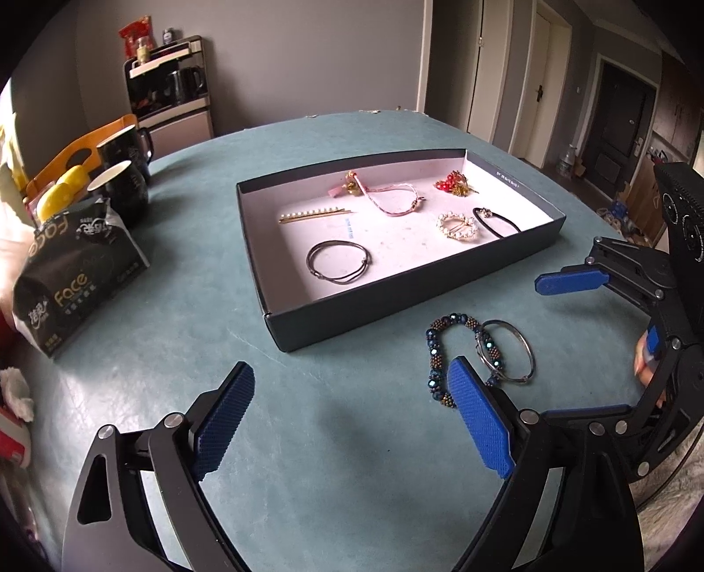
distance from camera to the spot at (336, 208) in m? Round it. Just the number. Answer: 0.26
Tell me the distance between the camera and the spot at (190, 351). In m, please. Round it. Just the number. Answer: 0.16
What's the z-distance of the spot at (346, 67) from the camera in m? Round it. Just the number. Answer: 1.13
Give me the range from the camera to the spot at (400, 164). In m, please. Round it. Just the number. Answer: 0.29
